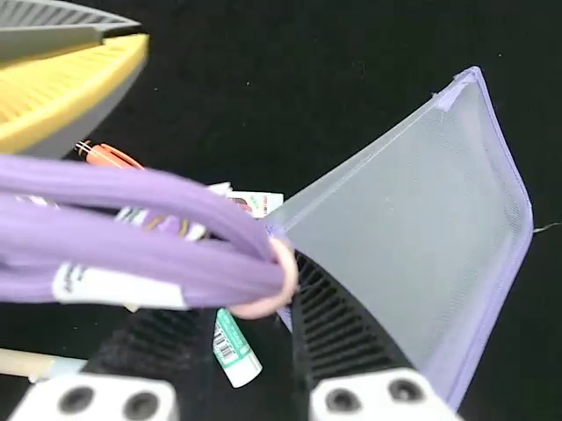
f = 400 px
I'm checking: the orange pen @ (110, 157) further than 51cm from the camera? no
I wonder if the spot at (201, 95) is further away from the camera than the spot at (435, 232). yes
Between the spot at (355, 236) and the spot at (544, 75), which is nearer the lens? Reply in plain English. Between the spot at (544, 75) and the spot at (355, 236), the one that comes first in depth is the spot at (355, 236).
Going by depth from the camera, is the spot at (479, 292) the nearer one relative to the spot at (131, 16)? yes
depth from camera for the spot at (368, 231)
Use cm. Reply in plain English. The distance between the lens and the spot at (368, 231) is 19.1cm.
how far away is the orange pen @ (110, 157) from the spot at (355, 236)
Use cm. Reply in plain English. The distance separating the spot at (355, 236) and the orange pen @ (110, 157) is roughly 15.6cm.
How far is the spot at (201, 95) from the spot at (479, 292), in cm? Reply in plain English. In the real scene, the spot at (201, 95) and the spot at (479, 292) are separated by 20.3cm, point to point.
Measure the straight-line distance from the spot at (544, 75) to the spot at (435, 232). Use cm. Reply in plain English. Straight-line distance, the spot at (544, 75) to the spot at (435, 232): 21.5cm.
